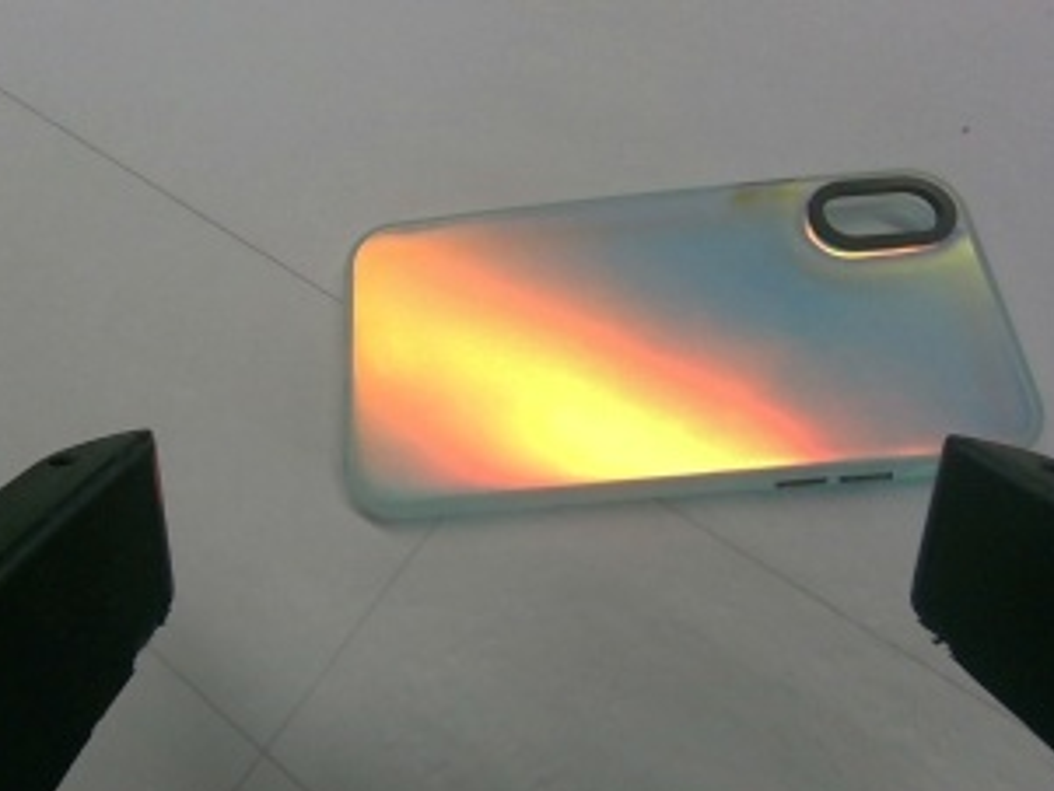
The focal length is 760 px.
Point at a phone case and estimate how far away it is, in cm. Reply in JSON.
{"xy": [695, 341], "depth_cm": 18.1}
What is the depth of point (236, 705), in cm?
16.4
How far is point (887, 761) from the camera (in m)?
0.145
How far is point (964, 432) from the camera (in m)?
0.166
